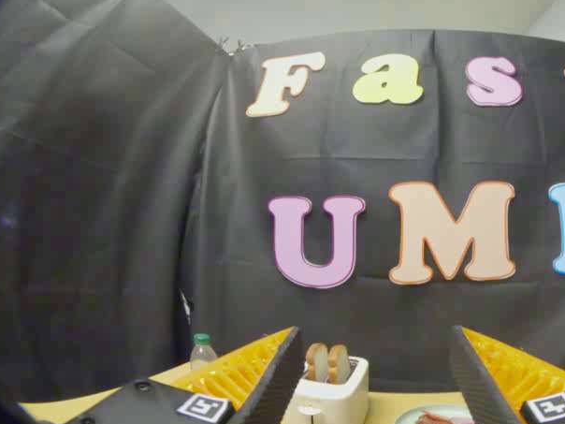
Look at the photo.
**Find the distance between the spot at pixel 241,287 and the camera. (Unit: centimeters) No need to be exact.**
99 centimeters

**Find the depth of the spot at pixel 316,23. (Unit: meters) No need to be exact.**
1.88 meters

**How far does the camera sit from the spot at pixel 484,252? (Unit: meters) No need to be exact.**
0.67 meters

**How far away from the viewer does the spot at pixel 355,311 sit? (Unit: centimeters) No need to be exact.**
80 centimeters

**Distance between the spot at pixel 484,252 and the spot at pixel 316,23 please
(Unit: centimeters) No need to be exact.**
214 centimeters

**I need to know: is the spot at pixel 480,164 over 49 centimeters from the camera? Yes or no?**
yes

